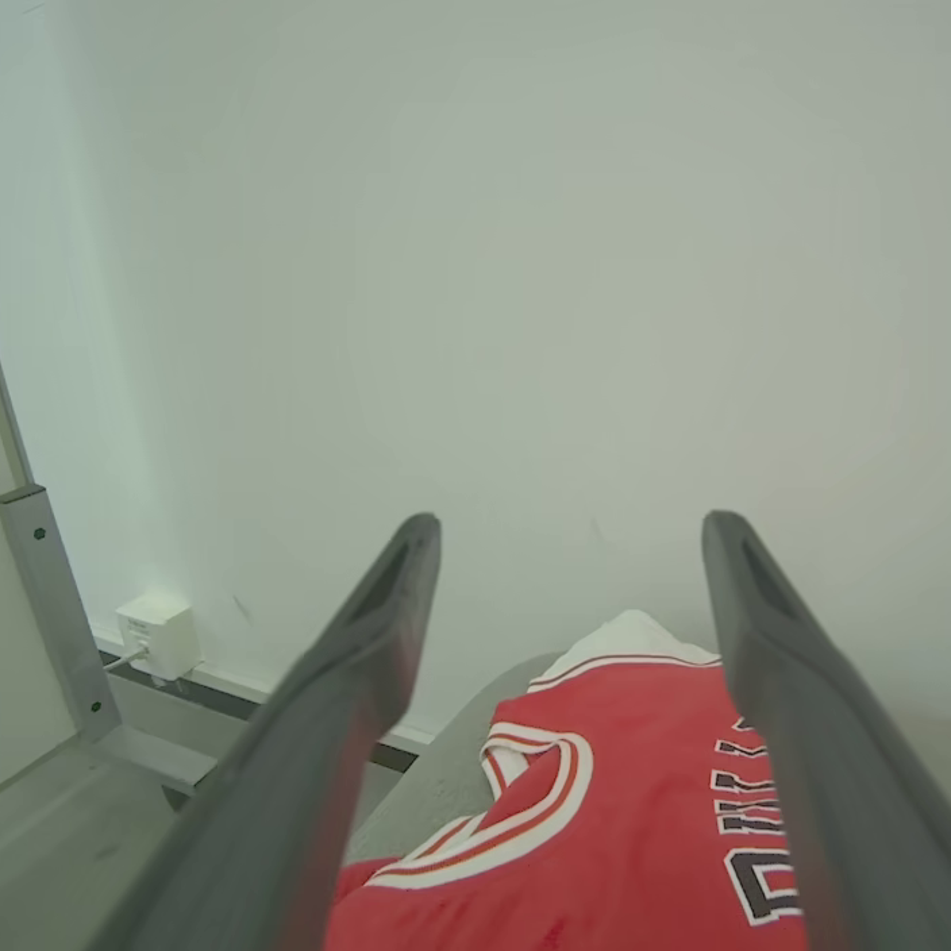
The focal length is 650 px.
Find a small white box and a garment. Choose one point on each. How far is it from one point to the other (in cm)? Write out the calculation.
Small white box: pixel (158, 630), depth ≈ 84.9 cm
Garment: pixel (613, 873), depth ≈ 25.6 cm
Difference across the image ≈ 55.6 cm
Depth difference = 84.9 − 25.6 = 59.3 cm
Distance = √(difference across the image² + depth difference²) = √(55.6² + 59.3²) = 81.3 cm
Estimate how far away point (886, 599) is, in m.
0.525
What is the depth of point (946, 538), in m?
0.496
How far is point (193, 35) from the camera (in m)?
0.615
